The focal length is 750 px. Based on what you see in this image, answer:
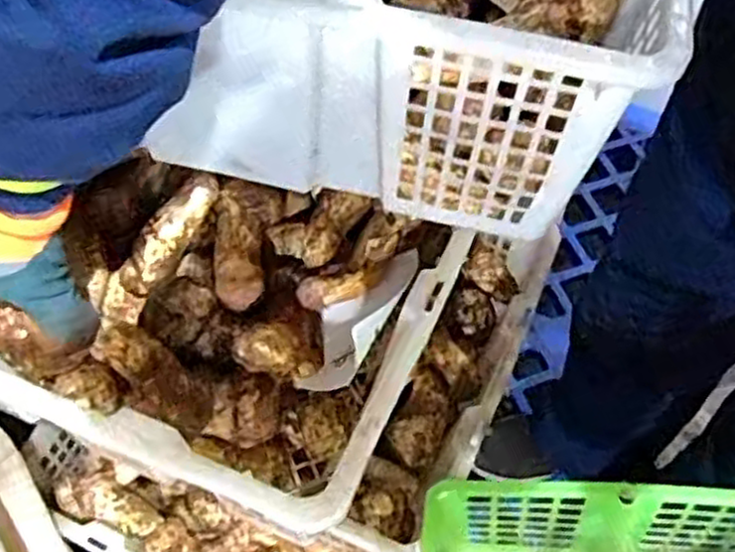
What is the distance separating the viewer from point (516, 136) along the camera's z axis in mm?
399

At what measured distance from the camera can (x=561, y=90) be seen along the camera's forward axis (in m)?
0.363

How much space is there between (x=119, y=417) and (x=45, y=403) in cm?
4.2

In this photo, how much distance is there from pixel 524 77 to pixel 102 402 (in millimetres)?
324

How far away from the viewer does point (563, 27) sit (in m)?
0.391

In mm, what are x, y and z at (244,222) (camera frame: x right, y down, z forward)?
(-91, -39, 556)

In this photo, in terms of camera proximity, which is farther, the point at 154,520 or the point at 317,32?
the point at 154,520

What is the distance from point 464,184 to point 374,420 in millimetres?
146

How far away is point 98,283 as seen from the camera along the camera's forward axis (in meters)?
0.535

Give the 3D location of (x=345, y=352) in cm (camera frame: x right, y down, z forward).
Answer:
(-1.5, 5.3, 51.7)

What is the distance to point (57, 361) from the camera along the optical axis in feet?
1.521

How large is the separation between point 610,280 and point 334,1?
407 mm

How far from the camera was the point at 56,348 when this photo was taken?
456mm

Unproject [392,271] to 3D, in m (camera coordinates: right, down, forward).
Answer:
(0.018, -0.003, 0.540)

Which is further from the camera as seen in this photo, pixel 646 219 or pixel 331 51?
pixel 646 219

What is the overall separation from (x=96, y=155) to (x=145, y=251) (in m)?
0.204

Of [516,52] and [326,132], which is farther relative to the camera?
[326,132]

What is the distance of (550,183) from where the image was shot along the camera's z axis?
42.3 centimetres

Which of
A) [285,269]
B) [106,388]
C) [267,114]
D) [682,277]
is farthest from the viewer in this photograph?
[682,277]

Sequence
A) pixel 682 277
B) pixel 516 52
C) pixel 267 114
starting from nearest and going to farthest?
pixel 516 52 → pixel 267 114 → pixel 682 277

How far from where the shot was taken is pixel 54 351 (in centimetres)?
45.6

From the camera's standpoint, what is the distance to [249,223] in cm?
55.7

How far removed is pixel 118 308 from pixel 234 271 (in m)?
0.096
